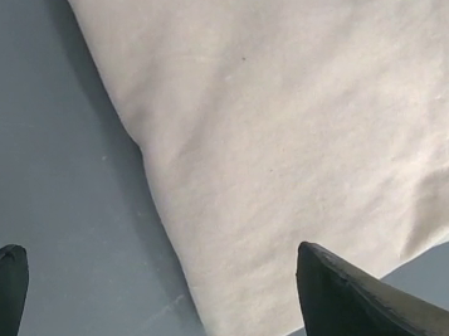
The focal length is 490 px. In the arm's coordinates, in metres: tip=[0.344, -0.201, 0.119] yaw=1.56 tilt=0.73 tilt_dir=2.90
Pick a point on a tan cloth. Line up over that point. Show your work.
Tan cloth: pixel (327, 78)
Spot straight below the gripper: (122, 199)
Offset right in the image ≈ 0.091 m
Offset up in the image ≈ 0.057 m
Image right, in the arm's axes = (cos(yaw), sin(yaw)) = (cos(1.56), sin(1.56)) = (0.011, 1.000)
Image up, in the arm's axes = (-sin(yaw), cos(yaw)) = (-1.000, 0.011)
Move = offset right * image right + offset up * image up = 0.091 * (0.011, 1.000) + 0.057 * (-1.000, 0.011) = (-0.056, 0.092) m
Goal = tip + move = (0.344, -0.201) + (-0.056, 0.092) = (0.288, -0.109) m
Length of the move = sqrt((-0.056)^2 + 0.092^2) = 0.108 m
Lined up before moving (within 0.02 m)? 0.108 >= 0.02, so no
